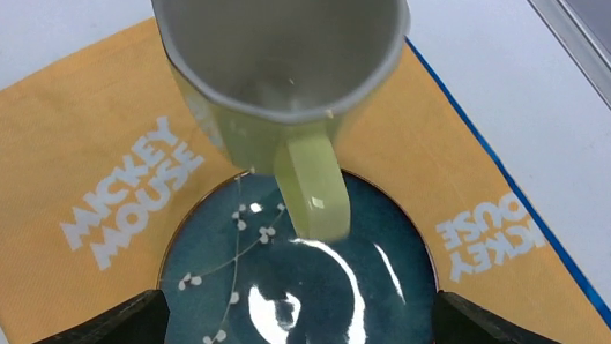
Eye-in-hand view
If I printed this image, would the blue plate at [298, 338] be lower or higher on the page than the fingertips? lower
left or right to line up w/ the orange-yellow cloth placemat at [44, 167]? left
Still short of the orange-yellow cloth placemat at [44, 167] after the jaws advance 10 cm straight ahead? yes
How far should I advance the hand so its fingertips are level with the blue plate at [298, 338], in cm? 9 cm
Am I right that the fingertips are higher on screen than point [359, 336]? yes
